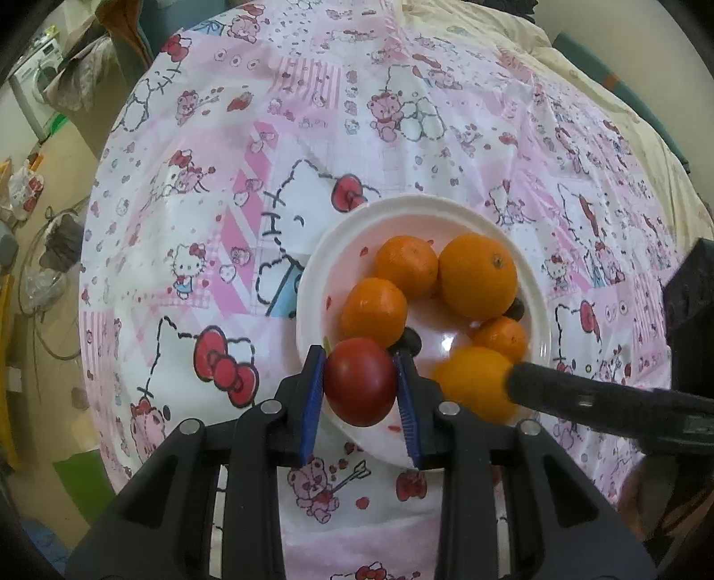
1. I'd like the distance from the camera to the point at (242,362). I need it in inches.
About 5.6 inches
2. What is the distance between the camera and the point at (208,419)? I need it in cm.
About 12.7 centimeters
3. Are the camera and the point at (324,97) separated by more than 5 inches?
Yep
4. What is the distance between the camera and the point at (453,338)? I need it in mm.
About 196 millimeters
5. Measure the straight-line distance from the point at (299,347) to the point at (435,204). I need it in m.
About 0.151 meters
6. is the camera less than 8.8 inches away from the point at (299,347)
Yep
